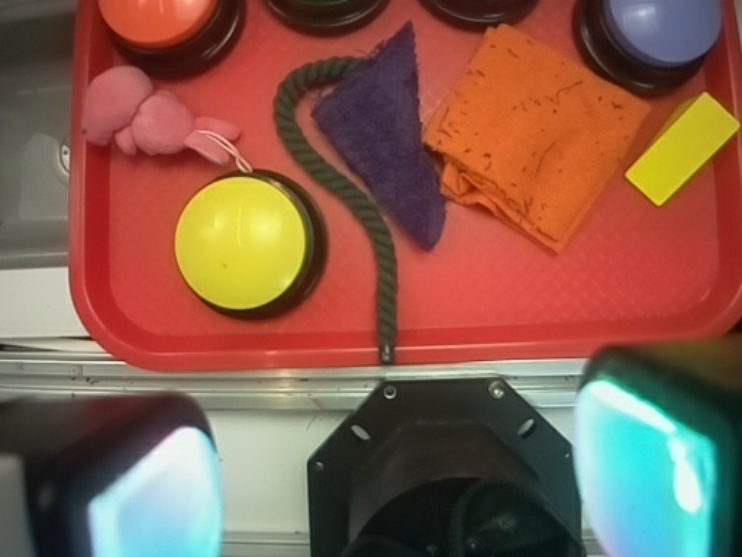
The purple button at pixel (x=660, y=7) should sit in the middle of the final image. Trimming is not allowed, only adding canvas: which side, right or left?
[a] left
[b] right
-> [b] right
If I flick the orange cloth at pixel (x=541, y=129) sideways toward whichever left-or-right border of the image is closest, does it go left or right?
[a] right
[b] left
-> [a] right
